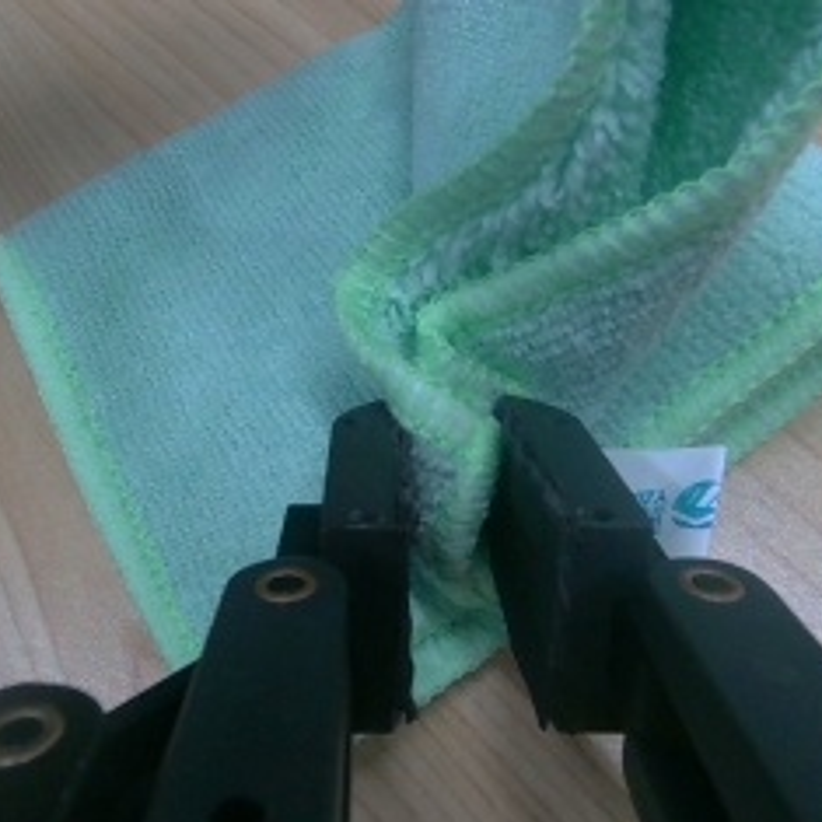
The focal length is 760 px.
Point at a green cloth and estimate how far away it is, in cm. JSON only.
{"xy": [515, 204], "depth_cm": 9.3}
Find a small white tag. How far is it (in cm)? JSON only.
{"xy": [676, 477], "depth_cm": 9.3}
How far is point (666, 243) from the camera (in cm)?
8.9
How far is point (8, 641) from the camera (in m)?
0.13
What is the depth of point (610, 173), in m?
0.09
